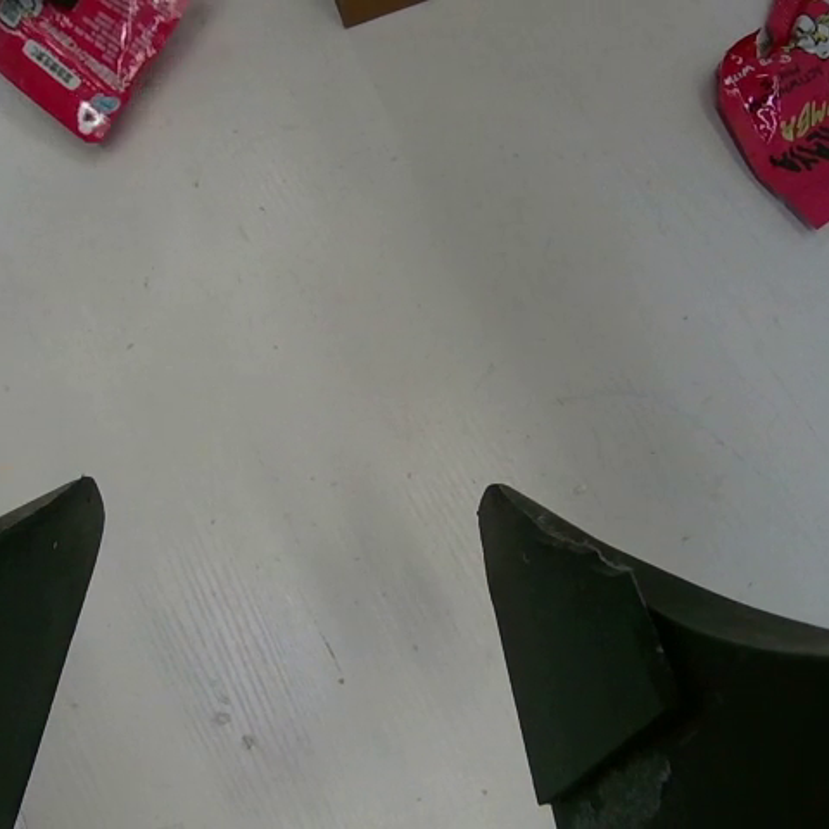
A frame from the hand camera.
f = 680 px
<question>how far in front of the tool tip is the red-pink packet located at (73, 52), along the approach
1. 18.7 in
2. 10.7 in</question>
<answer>2.</answer>
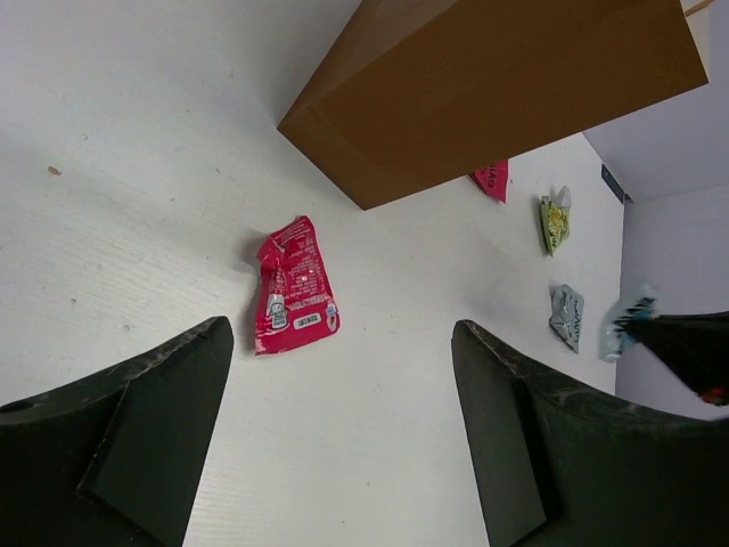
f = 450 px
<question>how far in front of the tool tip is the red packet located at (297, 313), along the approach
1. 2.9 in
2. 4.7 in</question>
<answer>2.</answer>
